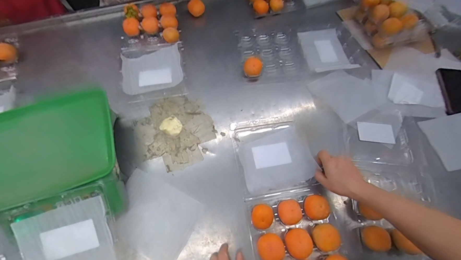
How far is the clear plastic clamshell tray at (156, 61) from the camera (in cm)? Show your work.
Edges: (152, 4), (152, 99)
Actual size ≈ 31.3 cm
Size in the image = 99 - 4 = 95 px
Focal length ≈ 200 px
Distance = focal length · actual size / size in the image = 200 · 31.3 / 95 = 65.9 cm
